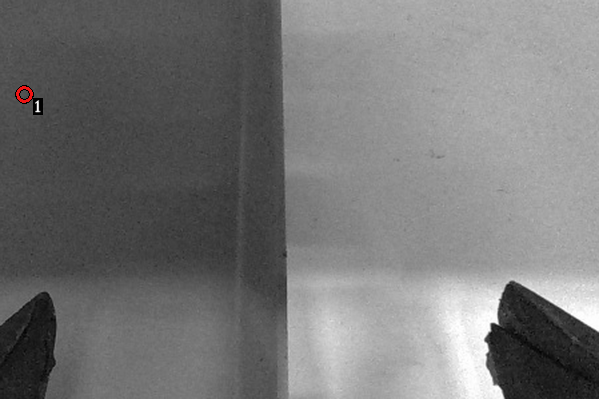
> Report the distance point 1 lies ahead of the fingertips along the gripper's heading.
66mm.
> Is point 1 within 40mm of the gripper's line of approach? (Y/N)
N.
